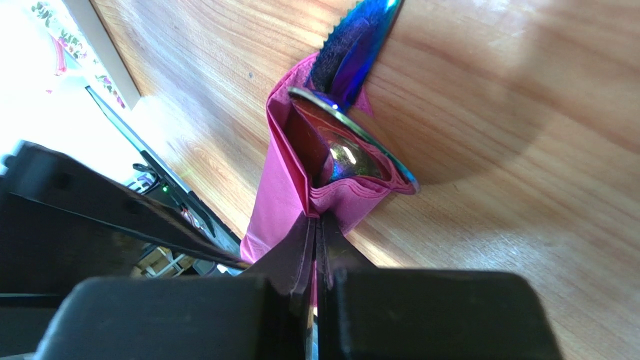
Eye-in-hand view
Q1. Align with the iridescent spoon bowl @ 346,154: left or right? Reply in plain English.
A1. The side of the gripper that the iridescent spoon bowl @ 346,154 is on is the right.

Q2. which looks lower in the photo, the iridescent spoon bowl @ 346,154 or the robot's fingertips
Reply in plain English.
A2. The robot's fingertips are lower in the photo.

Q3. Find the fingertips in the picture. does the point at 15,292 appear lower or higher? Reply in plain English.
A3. In the picture, the point at 15,292 appears lower than the fingertips.

